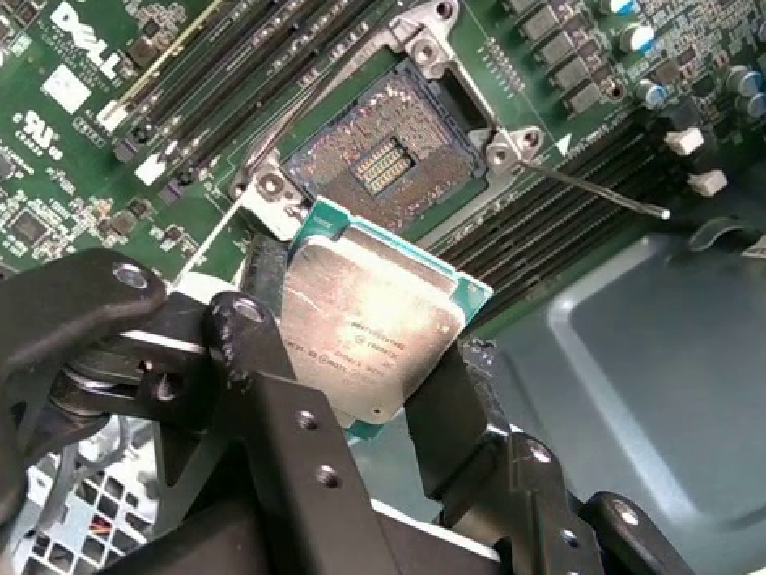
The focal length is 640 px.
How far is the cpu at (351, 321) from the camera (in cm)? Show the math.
Real size: about 4.0 cm
Edges: (283, 282), (432, 367)
Size in the image = sqrt((432 - 283)^2 + (367 - 282)^2) = 172 px
Distance = focal length * real size / size in the image = 640 * 4.0 / 172 = 14.9 cm
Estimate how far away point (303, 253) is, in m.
0.14
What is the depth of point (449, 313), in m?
0.14
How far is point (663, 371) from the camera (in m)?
0.21
